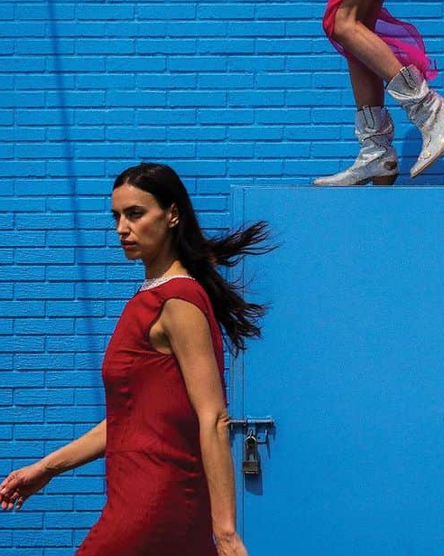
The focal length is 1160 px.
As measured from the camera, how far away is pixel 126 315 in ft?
10.7

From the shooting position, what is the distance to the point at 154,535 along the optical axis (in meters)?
3.13

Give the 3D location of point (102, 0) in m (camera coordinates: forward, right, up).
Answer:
(5.76, -0.58, 1.36)

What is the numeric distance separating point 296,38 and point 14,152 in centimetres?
148

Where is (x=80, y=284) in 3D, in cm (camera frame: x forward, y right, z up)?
(573, -68, -3)

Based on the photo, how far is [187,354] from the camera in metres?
3.14

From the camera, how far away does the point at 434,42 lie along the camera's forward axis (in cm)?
563

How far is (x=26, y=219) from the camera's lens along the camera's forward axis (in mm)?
5750

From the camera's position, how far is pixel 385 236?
4244 millimetres

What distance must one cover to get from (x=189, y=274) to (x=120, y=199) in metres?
0.30

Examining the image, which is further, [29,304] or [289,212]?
[29,304]

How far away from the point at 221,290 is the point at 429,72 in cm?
201

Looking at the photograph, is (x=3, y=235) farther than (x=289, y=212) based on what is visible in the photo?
Yes

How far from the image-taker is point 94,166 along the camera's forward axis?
573cm

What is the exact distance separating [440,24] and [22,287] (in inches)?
95.1

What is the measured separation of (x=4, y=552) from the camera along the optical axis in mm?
5700

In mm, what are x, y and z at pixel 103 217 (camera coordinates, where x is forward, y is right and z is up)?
(5732, -575, 295)

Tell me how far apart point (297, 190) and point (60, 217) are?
183 cm

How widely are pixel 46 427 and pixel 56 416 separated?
7 cm

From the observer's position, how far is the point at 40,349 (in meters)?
5.73
